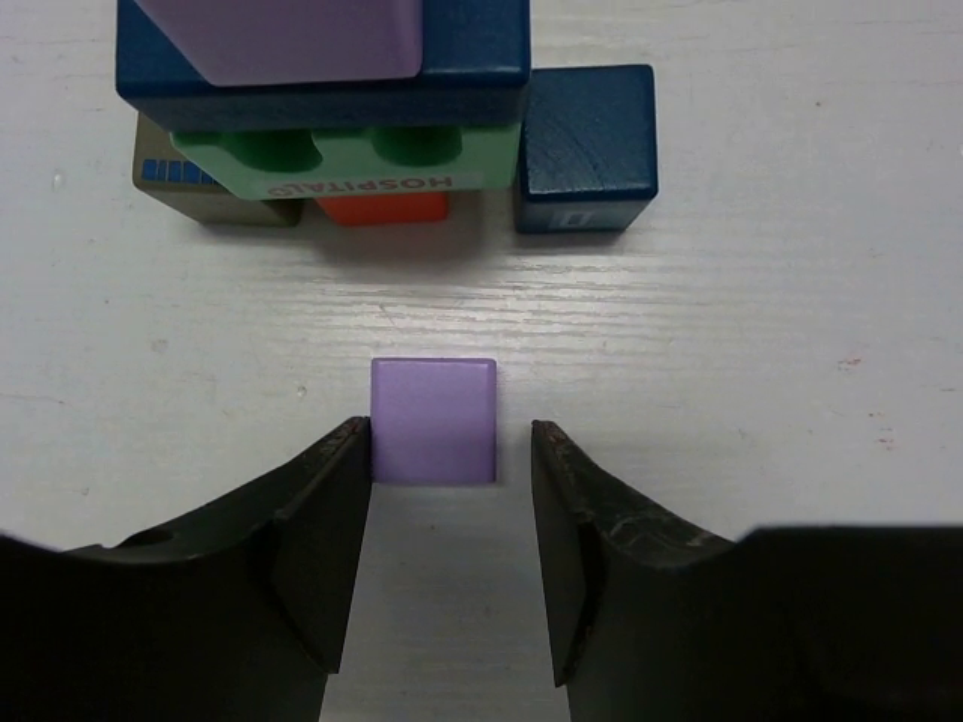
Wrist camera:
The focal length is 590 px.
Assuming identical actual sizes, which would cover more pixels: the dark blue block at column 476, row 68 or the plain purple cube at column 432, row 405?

The dark blue block.

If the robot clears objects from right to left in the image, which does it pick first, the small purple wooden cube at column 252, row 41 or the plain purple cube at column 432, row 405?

The plain purple cube.

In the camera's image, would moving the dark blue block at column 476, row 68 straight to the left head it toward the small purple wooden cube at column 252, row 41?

Yes.

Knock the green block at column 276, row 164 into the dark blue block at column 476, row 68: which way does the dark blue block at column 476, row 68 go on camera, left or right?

Right.

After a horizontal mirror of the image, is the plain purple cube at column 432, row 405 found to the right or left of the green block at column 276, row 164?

Left.

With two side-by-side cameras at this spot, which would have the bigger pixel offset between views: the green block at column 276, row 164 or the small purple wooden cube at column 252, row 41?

The small purple wooden cube.

